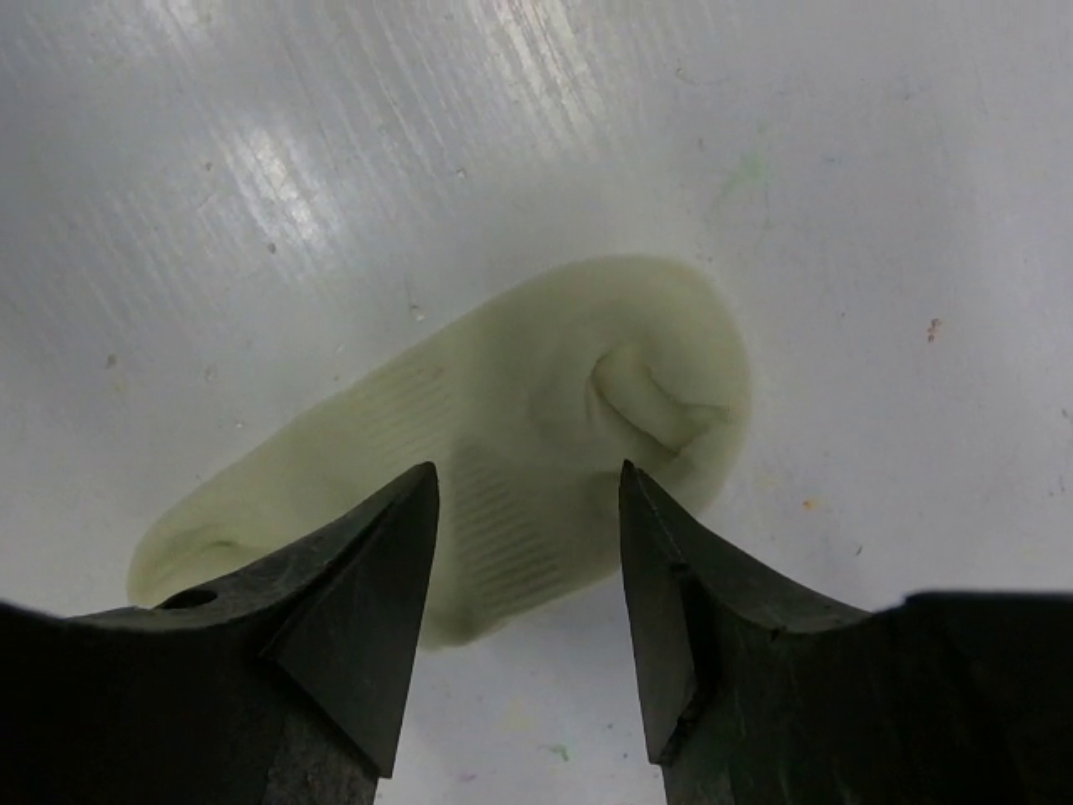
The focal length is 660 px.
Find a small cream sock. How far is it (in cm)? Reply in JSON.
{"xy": [606, 361], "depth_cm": 16.6}
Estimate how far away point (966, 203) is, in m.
0.158
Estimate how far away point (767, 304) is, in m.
0.164
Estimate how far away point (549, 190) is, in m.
0.154
